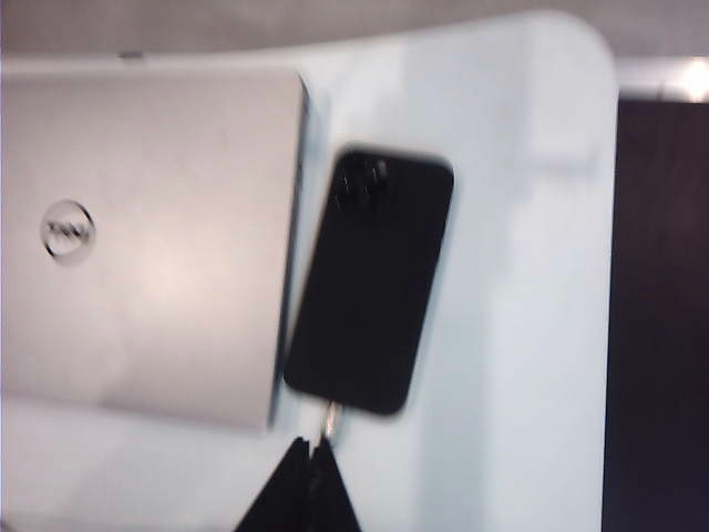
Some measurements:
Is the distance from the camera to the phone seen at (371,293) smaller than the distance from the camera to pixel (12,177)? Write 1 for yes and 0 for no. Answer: 1
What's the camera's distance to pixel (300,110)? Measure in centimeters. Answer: Depth: 33.5 centimeters.
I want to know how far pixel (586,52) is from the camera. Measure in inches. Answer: It's roughly 12.6 inches from the lens.
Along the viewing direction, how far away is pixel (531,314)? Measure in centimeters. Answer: Roughly 30.6 centimeters from the viewpoint.
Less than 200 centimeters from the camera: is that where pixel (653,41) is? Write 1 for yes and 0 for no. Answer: 1
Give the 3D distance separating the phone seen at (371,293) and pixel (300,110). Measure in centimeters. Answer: Just about 13.1 centimeters.
